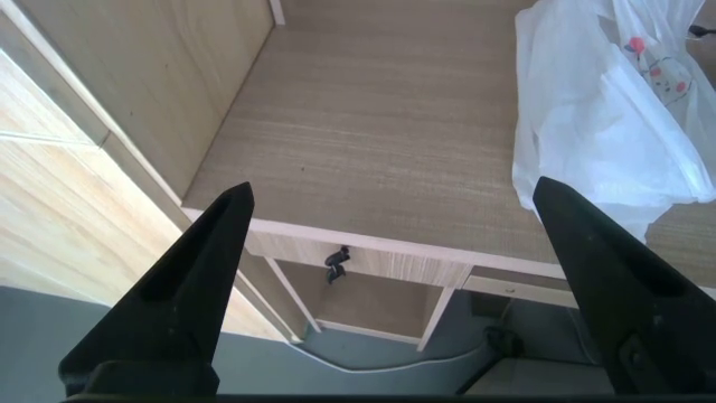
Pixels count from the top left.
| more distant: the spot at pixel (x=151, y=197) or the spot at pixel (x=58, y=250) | spot at pixel (x=58, y=250) |
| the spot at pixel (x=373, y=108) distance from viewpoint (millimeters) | 460 |
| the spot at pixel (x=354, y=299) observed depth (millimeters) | 951 |
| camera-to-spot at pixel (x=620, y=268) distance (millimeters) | 84 |
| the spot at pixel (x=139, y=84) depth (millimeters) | 313 |
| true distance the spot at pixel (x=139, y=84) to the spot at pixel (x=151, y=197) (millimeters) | 110 |
